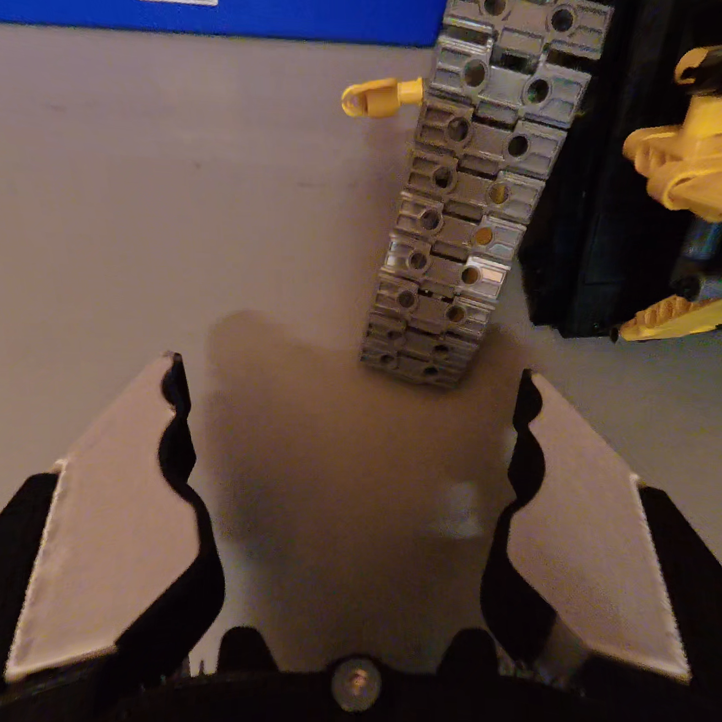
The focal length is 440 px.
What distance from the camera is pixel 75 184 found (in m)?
0.205

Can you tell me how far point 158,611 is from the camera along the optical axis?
60 millimetres

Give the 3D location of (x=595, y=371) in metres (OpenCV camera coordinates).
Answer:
(0.096, 0.006, 0.182)

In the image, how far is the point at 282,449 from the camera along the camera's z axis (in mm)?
159

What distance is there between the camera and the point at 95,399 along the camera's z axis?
163mm

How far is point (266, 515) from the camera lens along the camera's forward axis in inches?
5.85

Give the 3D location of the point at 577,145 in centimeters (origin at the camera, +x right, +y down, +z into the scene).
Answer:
(6.6, -6.4, 14.2)

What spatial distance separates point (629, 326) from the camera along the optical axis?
149 mm

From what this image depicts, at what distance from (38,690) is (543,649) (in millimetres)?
68

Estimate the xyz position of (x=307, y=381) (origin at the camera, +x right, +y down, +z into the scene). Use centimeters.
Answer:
(-2.1, 1.0, 17.2)

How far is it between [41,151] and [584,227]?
231mm

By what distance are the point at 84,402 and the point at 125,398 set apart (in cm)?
7.2

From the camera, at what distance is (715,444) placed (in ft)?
0.561

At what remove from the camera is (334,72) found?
250mm

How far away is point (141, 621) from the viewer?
58 millimetres

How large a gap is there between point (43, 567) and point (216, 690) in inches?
1.51
